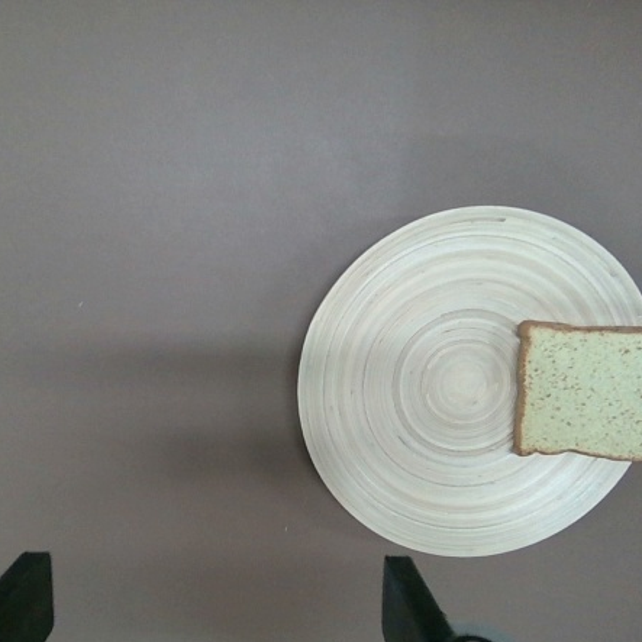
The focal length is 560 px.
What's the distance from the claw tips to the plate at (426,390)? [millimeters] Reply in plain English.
The fingertips are 370 millimetres from the plate.
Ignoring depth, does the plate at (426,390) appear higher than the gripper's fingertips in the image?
Yes.
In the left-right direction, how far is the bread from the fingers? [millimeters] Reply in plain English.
About 300 millimetres right, I think.
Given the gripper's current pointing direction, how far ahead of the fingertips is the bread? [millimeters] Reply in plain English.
Something like 288 millimetres.
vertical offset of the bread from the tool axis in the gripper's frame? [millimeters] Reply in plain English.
8 millimetres up.
